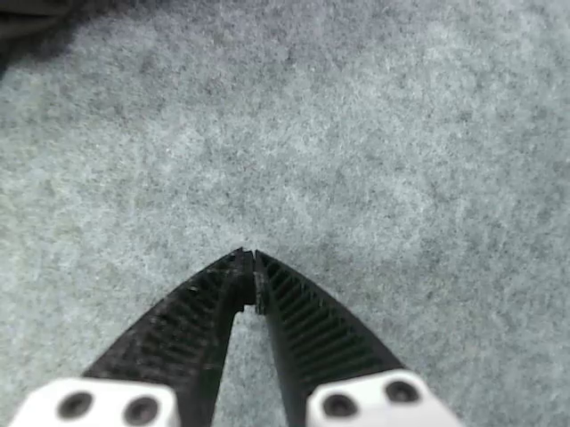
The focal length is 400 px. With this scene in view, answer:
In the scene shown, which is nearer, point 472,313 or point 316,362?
point 316,362

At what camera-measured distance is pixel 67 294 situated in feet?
0.440

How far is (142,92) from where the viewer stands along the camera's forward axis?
14.1cm

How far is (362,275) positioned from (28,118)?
12.6cm

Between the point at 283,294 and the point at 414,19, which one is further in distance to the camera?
the point at 414,19

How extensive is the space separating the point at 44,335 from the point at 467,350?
0.452 feet

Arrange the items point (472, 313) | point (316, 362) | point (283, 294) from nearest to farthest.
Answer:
point (316, 362) < point (283, 294) < point (472, 313)

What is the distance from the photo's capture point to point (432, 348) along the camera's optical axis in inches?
5.19

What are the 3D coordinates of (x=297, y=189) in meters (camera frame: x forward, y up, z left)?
(0.137, 0.006, -0.006)

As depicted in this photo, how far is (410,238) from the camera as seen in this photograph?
135 mm

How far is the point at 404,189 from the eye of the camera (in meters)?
0.136

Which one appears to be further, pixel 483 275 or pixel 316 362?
pixel 483 275

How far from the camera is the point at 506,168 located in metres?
0.139

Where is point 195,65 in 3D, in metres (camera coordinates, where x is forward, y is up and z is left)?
(0.141, 0.050, 0.029)

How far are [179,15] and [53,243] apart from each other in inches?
3.52

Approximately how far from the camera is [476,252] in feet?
0.446

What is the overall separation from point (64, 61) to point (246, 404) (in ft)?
0.433

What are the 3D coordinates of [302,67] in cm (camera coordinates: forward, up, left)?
(14.3, 4.9, -0.8)

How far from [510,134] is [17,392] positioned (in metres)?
0.186

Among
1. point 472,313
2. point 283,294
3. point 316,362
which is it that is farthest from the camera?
point 472,313

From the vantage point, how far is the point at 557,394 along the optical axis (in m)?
0.131

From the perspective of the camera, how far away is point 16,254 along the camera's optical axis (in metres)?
0.135
